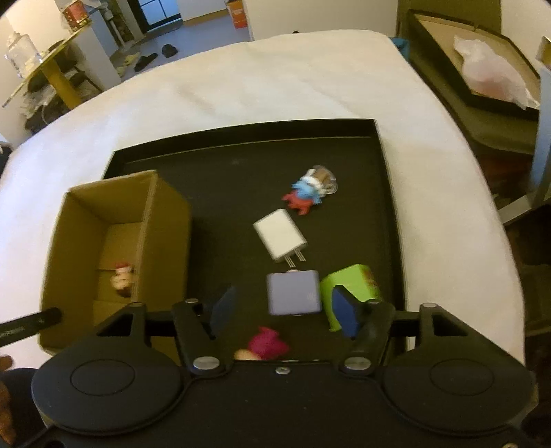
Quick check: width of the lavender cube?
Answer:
approx. 1.8 inches
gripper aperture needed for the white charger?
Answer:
approx. 1.5 inches
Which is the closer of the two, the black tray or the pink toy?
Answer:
the pink toy
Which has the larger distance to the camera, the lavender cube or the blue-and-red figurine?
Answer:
the blue-and-red figurine
